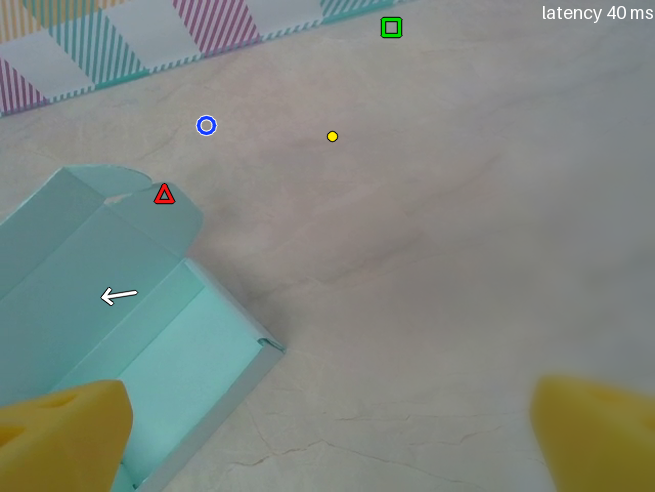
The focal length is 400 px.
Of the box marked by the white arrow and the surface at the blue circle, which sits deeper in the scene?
surface at the blue circle
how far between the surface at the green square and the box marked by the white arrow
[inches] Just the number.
16.0
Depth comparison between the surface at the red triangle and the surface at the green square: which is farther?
surface at the green square
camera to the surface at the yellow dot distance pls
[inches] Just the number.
15.7
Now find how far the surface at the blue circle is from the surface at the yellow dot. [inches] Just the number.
6.2
